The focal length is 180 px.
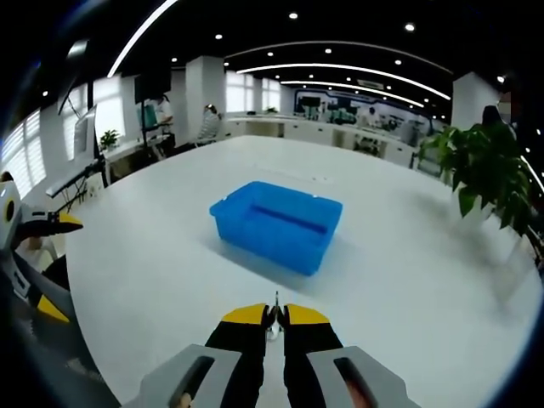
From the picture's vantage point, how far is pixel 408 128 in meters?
1.958

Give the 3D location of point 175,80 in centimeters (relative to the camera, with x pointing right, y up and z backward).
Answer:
(-245.1, 340.7, -297.9)

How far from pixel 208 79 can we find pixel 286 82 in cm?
284.3

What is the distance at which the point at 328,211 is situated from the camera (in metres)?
0.277

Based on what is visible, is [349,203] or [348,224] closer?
[348,224]

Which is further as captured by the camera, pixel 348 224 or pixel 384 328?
pixel 348 224

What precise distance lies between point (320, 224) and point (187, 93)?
175.65 inches

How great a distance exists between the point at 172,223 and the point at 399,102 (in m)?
5.843

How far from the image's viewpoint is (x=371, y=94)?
3.722 meters

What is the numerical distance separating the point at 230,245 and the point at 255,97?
19.251ft

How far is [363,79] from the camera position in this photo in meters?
3.478

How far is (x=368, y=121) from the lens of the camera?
12.446 feet

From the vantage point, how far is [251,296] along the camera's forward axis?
0.192 meters

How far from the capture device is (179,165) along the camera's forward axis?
59.4 centimetres

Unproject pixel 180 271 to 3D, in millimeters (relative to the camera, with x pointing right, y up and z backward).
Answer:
(-126, -73, -211)

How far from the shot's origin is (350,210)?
354 mm

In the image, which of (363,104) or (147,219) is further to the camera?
(363,104)
